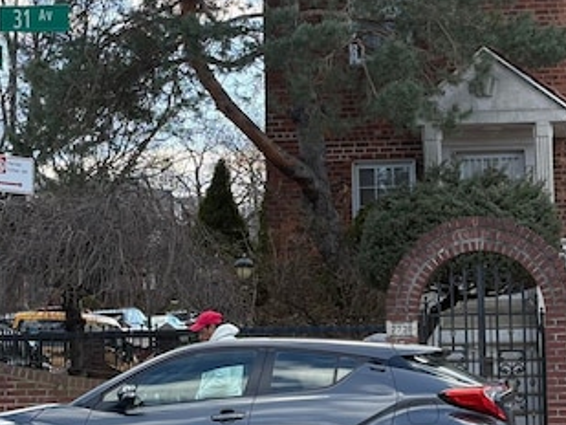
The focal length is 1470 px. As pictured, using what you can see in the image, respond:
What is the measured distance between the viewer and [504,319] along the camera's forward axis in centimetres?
1670

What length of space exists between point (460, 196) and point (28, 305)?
595 cm

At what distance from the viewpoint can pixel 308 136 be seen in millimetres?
21185

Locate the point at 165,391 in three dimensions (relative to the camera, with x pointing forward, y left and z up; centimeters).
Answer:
(1042, 82, -125)

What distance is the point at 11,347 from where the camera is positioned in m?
16.8

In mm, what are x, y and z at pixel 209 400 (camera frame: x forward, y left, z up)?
(10324, 509, -1309)

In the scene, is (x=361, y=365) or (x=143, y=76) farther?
(x=143, y=76)

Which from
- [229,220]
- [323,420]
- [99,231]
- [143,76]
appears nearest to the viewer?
[323,420]

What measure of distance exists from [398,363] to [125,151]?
1465 cm

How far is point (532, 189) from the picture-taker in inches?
786

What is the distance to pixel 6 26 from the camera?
1347cm

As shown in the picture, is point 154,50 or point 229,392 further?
point 154,50

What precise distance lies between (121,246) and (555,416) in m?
6.16

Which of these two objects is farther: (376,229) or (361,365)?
(376,229)

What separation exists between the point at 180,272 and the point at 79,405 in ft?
25.7

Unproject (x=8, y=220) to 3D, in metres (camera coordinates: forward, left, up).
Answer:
(18.72, 3.42, -0.10)

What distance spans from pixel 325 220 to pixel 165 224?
15.2 ft

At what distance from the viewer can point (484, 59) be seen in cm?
2089

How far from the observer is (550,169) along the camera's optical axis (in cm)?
2175

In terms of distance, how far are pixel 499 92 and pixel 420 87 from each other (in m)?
2.71

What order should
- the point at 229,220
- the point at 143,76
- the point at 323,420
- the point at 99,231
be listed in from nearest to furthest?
the point at 323,420 → the point at 99,231 → the point at 143,76 → the point at 229,220

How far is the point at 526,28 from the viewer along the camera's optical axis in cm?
2084

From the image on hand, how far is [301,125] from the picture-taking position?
2180 centimetres
